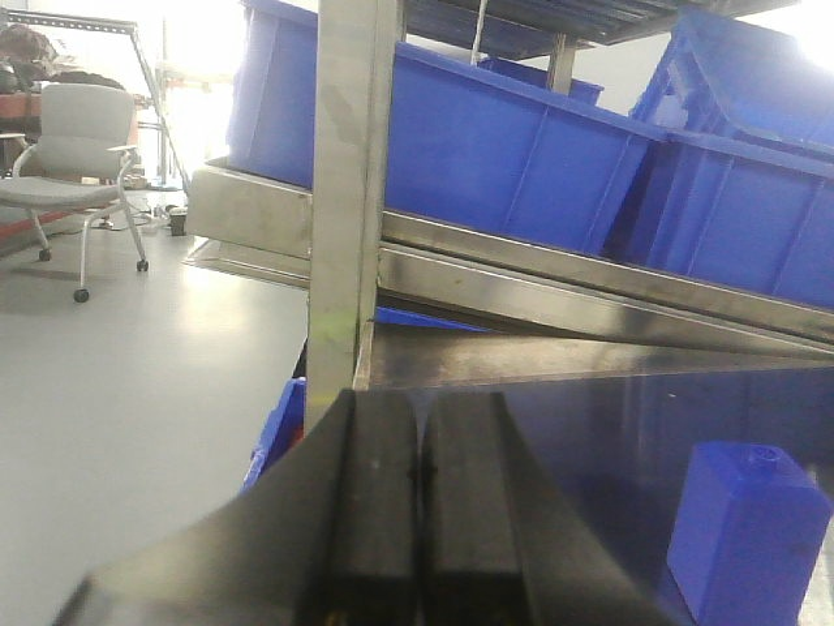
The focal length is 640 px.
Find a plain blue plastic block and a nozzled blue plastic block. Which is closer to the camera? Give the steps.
Plain blue plastic block: at (736, 214), depth ≈ 67.9 cm
Nozzled blue plastic block: at (751, 522), depth ≈ 27.7 cm
Depths: 27.7 < 67.9
Closer: nozzled blue plastic block
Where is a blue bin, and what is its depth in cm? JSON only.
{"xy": [493, 153], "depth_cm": 70.0}
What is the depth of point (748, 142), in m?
0.660
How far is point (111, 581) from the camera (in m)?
0.061
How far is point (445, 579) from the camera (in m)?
0.072
